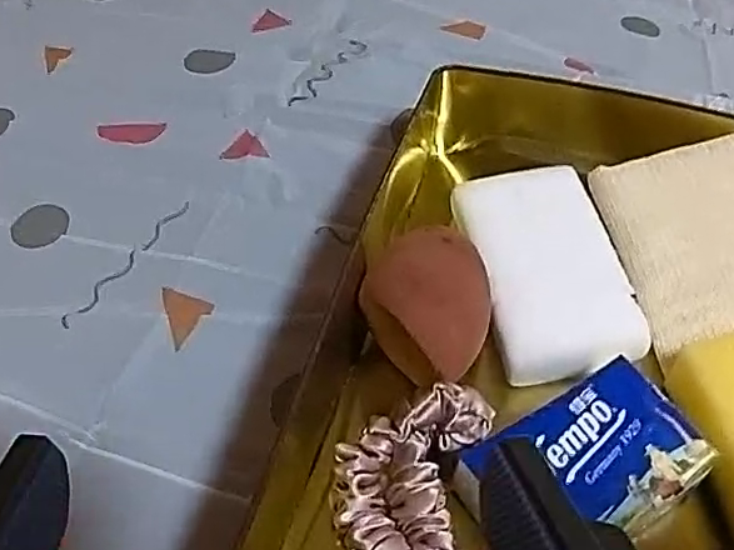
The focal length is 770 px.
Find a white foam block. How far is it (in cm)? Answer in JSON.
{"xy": [563, 306], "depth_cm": 27.5}
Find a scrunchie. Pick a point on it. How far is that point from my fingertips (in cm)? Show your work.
Where the fingertips would meet: at (270, 439), depth ~ 13.1 cm
Scrunchie: at (389, 504), depth ~ 23.7 cm
Ahead = object depth - fingertip depth = 23.7 - 13.1 = 10.6 cm
Right of the fingertips ~ 3.8 cm
Down from the fingertips ~ 5.1 cm
Distance = sqrt(ahead**2 + right**2 + down**2) = sqrt(10.6**2 + 3.8**2 + 5.1**2) = 12.4 cm
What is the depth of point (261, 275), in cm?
33.1
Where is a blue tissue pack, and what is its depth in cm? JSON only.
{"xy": [618, 448], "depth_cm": 22.2}
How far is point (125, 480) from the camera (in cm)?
26.4
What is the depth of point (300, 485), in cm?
23.4
